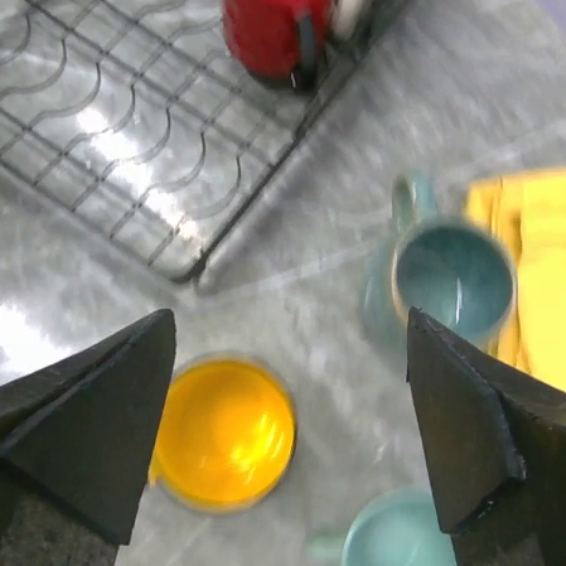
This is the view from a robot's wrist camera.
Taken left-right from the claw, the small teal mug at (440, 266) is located 114 millimeters right.
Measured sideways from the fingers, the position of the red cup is 16 millimeters left.
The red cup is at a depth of 339 millimeters.
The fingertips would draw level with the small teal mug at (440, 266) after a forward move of 176 millimeters.
